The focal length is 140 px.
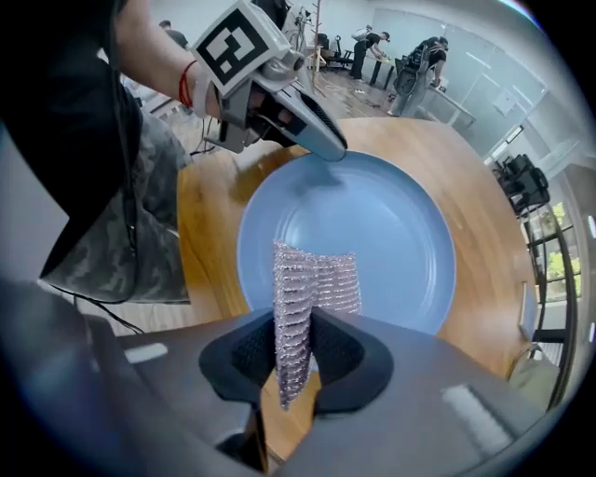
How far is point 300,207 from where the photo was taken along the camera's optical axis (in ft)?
0.571

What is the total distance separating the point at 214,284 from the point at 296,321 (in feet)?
0.401

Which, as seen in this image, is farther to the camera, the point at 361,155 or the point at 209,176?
the point at 209,176

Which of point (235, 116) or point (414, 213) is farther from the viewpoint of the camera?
point (414, 213)

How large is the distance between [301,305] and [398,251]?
5.51 inches

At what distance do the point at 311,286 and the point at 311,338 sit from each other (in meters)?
0.038

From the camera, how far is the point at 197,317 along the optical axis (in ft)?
0.455

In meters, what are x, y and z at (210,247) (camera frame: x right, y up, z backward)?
(-0.113, -0.011, -0.166)

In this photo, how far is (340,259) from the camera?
0.412 ft

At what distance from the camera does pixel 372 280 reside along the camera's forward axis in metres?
0.143

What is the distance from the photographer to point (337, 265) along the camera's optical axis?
4.85 inches

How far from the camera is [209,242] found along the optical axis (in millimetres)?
168

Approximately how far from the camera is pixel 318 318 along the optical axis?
8.5cm

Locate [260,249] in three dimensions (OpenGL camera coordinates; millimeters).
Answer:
(-40, -11, -144)

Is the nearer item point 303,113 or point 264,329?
point 264,329

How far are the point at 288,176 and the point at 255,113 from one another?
8.2 centimetres

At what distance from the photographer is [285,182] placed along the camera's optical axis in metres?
0.165

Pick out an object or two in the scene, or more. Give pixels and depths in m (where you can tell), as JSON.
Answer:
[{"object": "round blue plate", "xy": [392, 233], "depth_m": 0.160}, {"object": "silvery mesh scrubber", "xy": [312, 279]}]
